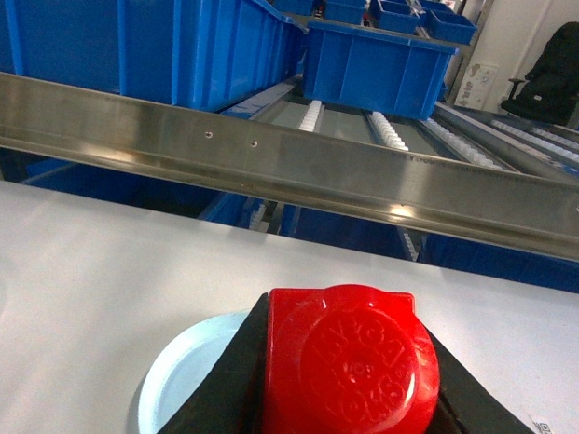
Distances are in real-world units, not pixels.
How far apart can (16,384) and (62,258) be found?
16.9 centimetres

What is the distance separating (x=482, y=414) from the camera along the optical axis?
5.9 cm

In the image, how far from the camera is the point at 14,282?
1.387 feet

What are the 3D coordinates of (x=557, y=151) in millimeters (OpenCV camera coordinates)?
(642, -158, 880)

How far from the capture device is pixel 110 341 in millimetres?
378

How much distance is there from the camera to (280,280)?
1.598 feet

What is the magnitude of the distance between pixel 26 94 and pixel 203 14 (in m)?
0.247

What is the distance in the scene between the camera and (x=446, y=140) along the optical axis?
786 mm

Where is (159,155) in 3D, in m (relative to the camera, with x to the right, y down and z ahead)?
(-0.167, -0.079, 0.484)

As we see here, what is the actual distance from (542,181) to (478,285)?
0.180 metres

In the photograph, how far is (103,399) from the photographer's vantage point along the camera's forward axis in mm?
329

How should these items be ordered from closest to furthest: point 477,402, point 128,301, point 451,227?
point 477,402 → point 128,301 → point 451,227

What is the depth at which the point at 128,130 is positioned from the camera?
472 mm

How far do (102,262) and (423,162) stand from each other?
0.418 meters

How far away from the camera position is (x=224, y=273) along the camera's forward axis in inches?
19.08

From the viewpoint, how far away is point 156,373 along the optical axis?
33.9cm

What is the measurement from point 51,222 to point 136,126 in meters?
0.190

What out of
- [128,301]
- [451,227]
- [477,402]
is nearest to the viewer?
[477,402]

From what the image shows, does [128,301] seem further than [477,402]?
Yes

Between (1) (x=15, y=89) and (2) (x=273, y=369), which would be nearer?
(2) (x=273, y=369)

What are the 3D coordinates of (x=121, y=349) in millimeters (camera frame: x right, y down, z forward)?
(-168, 133, 372)

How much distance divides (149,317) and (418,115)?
30.55 inches
